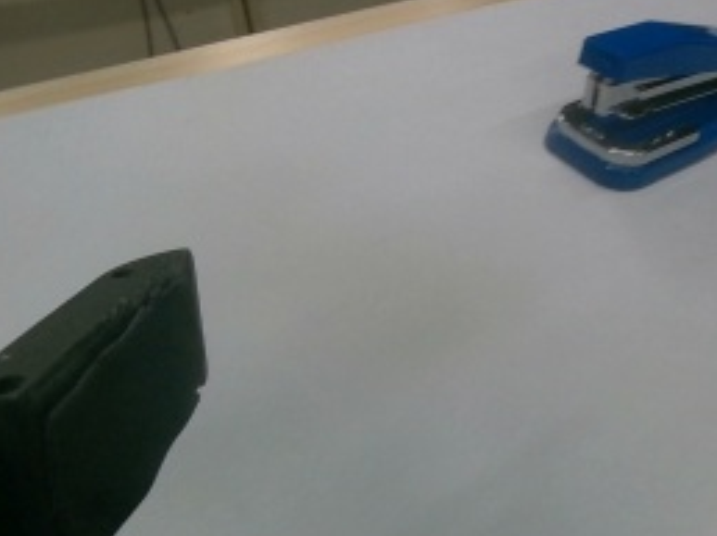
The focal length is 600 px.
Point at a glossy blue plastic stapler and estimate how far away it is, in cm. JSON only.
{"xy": [687, 87], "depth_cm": 27.9}
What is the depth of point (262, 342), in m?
0.206
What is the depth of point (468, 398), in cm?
18.6
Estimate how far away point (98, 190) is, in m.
0.278
